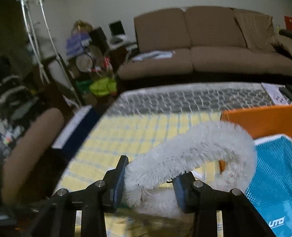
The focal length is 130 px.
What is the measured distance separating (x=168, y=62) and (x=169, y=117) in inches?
26.69

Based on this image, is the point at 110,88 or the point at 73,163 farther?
the point at 110,88

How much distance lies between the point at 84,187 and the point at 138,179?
229mm

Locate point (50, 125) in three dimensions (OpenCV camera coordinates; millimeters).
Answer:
(-582, 37, 657)

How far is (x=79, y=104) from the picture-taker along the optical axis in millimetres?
1171

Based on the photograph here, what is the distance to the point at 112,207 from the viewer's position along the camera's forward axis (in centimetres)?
6.0

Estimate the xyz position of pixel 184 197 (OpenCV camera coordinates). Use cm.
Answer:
(2.3, 4.7, 6.6)

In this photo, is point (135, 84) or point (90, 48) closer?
point (135, 84)

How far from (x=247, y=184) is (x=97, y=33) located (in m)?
1.81

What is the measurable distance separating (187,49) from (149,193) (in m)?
1.38

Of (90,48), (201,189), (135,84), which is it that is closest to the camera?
(201,189)

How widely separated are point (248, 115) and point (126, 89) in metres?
1.03

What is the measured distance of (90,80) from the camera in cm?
142.3

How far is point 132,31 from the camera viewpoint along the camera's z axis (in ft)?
4.70

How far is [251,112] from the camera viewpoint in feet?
0.59

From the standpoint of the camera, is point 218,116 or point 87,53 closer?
point 218,116

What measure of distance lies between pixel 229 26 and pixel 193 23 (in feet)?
1.35

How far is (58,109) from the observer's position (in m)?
0.73

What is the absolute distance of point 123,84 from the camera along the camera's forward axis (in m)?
1.11

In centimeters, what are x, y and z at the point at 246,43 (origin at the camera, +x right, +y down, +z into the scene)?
(106.9, -83.3, 94.2)

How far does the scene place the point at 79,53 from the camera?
1358 mm

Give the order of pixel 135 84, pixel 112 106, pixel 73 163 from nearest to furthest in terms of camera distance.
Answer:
pixel 73 163 → pixel 112 106 → pixel 135 84

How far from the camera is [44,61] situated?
81.3 centimetres
